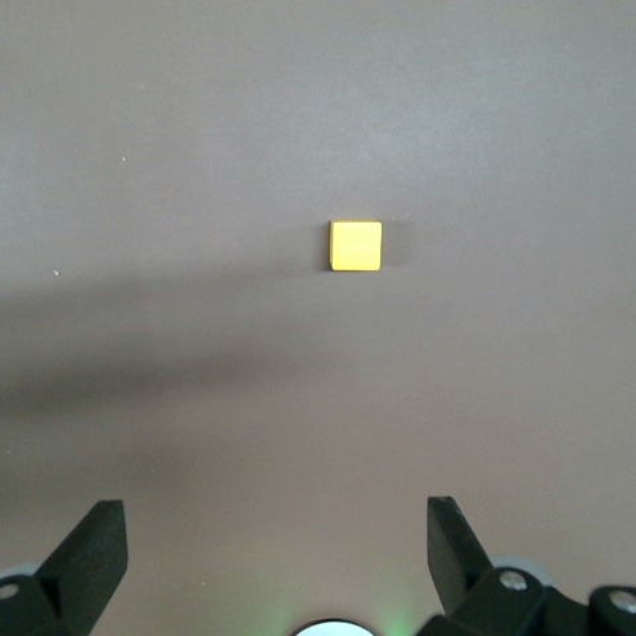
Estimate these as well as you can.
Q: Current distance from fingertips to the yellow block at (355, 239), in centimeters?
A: 40.1 cm.
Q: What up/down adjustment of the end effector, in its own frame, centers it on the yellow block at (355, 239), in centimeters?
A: Up: 10.0 cm.
